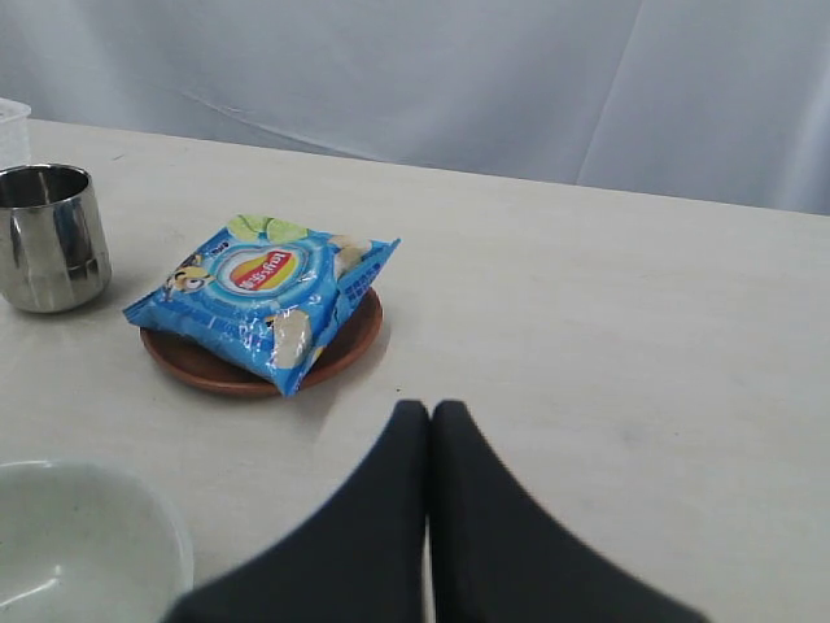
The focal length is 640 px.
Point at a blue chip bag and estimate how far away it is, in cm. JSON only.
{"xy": [263, 295], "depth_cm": 38.6}
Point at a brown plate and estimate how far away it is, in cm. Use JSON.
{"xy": [179, 356], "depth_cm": 39.8}
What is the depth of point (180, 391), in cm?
38.6
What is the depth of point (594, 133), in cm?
91.3
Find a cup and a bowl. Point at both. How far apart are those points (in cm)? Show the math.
Cup: at (56, 269), depth ≈ 42.2 cm
Bowl: at (96, 548), depth ≈ 27.4 cm
Gap across the image ≈ 15.7 cm
Depth gap = 42.2 − 27.4 = 14.8 cm
Straight-line distance = √(gap across the image² + depth gap²) = √(15.7² + 14.8²) = 21.6 cm
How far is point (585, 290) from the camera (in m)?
0.519
